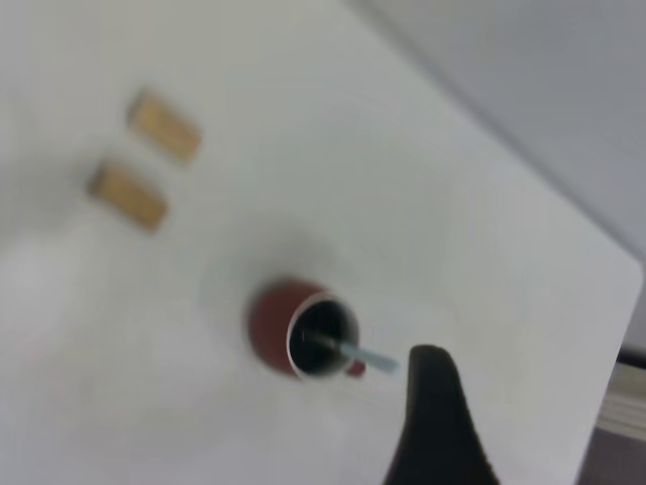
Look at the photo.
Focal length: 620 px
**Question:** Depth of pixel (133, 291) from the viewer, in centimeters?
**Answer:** 57.3

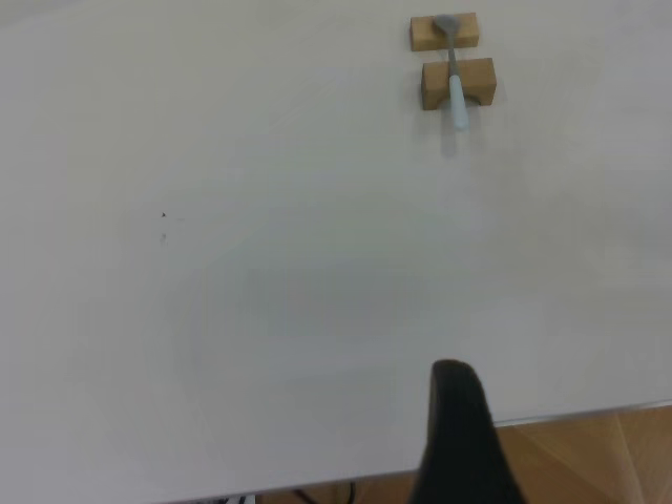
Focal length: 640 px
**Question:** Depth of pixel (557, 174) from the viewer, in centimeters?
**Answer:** 54.1

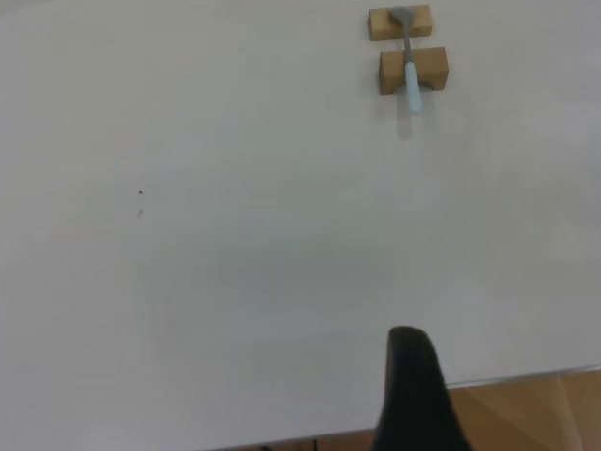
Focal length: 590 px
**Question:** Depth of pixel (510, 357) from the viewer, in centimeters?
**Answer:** 46.0

